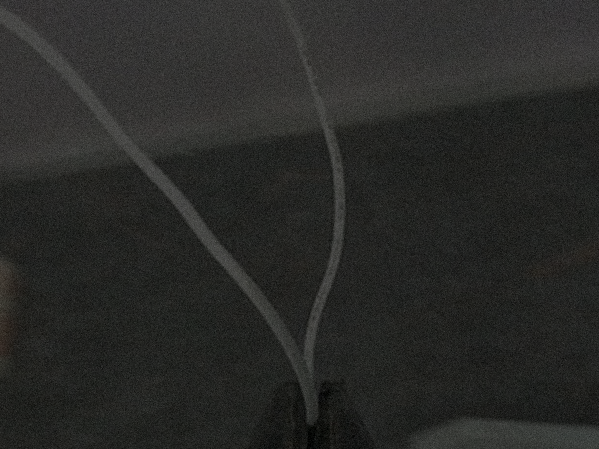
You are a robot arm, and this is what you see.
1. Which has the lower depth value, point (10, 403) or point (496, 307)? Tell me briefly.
That's point (496, 307).
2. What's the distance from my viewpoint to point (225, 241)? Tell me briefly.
Its depth is about 26.1 inches.
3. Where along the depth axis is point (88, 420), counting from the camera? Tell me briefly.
It's about 24.2 inches away.
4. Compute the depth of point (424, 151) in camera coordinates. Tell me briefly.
Its depth is about 25.3 inches.
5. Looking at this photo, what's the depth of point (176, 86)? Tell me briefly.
Maybe 27.7 inches.
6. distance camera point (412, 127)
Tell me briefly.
It's 26.0 inches away.
